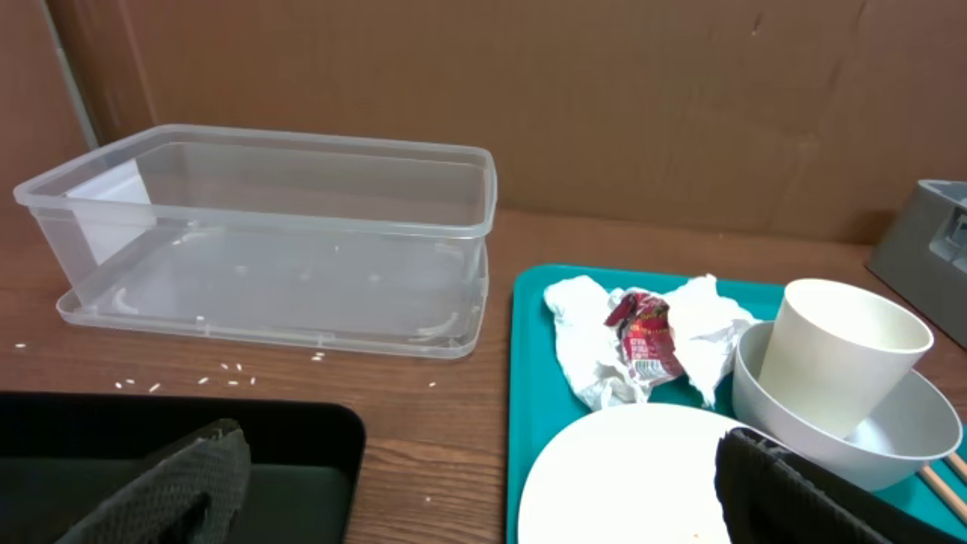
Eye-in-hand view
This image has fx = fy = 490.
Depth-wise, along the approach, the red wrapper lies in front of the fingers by 0.243 m.
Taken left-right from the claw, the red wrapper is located 0.114 m to the right.
